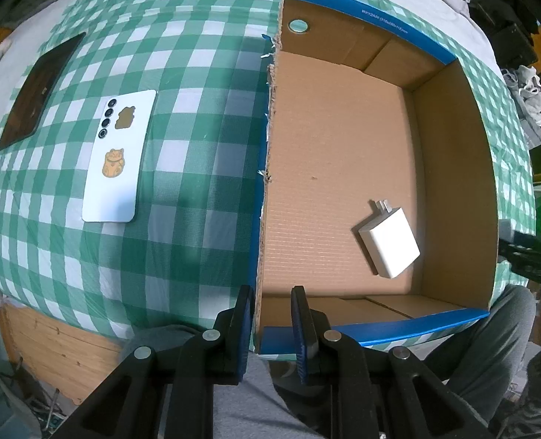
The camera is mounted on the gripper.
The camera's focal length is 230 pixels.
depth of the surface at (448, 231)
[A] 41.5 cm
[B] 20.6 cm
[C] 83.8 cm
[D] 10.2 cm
[B] 20.6 cm
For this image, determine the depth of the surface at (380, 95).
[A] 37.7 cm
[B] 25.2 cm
[B] 25.2 cm
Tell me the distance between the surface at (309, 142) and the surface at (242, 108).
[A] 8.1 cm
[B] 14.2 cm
[A] 8.1 cm
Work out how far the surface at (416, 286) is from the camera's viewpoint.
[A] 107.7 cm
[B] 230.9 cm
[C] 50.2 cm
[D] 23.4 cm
[D] 23.4 cm
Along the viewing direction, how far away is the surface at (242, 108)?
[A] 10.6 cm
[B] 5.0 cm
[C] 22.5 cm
[C] 22.5 cm
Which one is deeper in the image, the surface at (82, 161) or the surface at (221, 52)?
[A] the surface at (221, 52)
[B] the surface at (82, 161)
[A] the surface at (221, 52)
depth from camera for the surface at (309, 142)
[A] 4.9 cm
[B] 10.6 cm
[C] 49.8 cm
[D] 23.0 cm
[D] 23.0 cm
